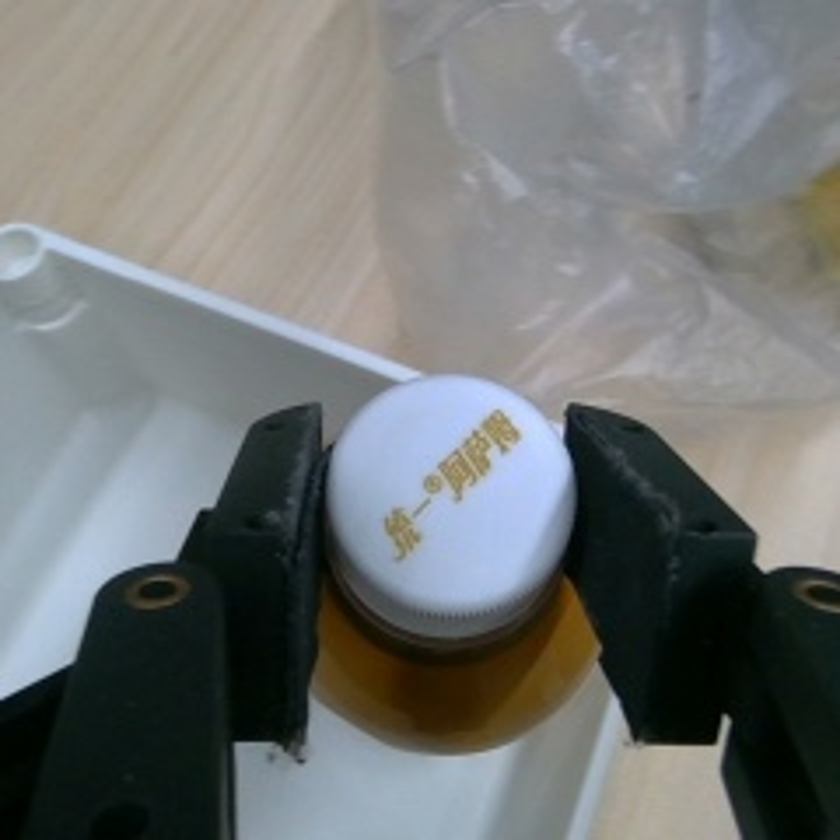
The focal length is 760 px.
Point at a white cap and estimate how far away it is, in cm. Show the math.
Position in the image: (453, 470)
Opposite edges: (449, 376), (449, 638)
Span in the image = 638 - 376 = 262 px
Physical span ~ 3.2 cm
Distance = focal length * physical span / span in the image = 760 * 3.2 / 262 = 9.3 cm
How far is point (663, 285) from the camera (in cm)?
24.0
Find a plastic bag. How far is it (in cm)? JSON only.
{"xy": [670, 236], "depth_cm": 25.4}
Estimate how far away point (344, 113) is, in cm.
32.6
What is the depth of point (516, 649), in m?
0.10
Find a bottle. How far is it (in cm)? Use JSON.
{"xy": [456, 635], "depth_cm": 9.3}
